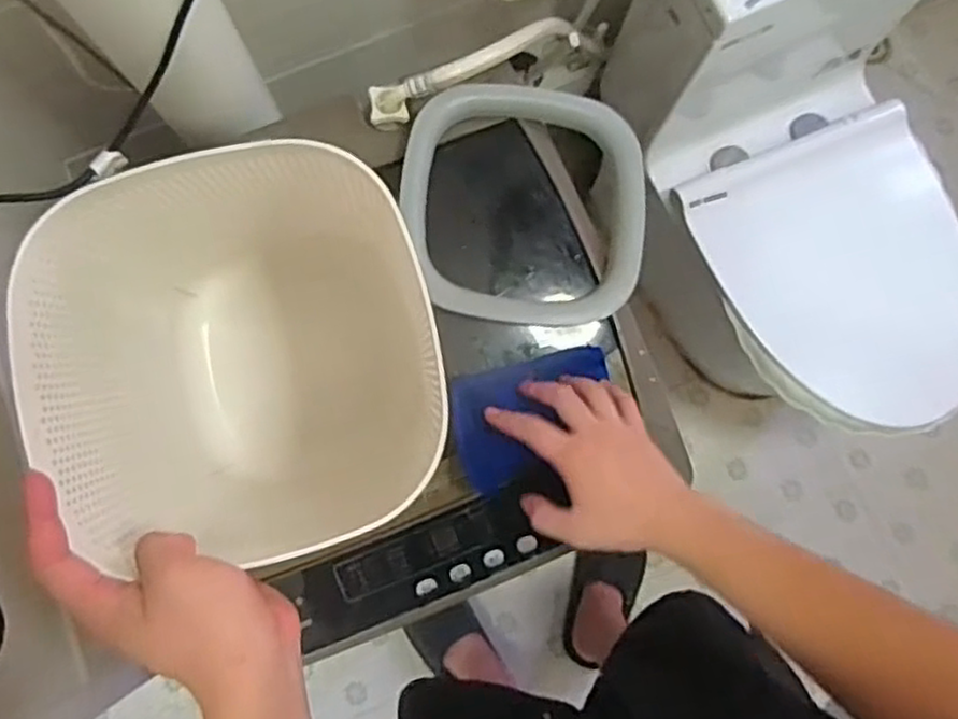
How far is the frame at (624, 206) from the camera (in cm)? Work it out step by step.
Edges: (398, 204), (646, 204)
Real span ≈ 22.9 cm
Apparent span = 646 - 398 = 248 px
Focal length ≈ 770 px
Distance = focal length × real span / apparent span = 770 × 22.9 / 248 = 71.1 cm
